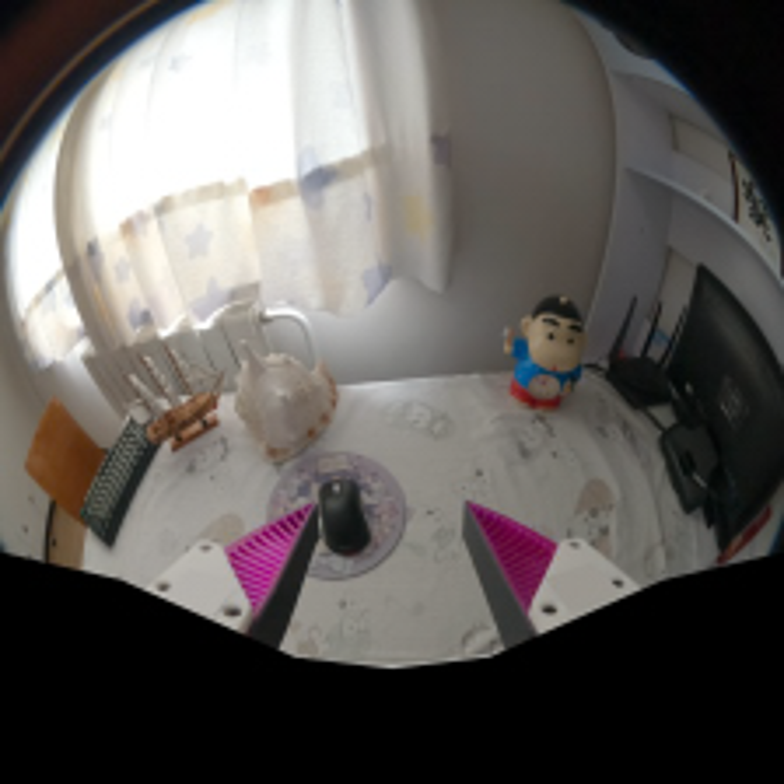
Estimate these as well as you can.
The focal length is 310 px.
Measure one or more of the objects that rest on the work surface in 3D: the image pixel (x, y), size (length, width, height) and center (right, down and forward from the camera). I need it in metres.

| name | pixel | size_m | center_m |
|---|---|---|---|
| large conch shell | [285, 404] | [0.192, 0.124, 0.146] | [-0.178, 0.013, 0.523] |

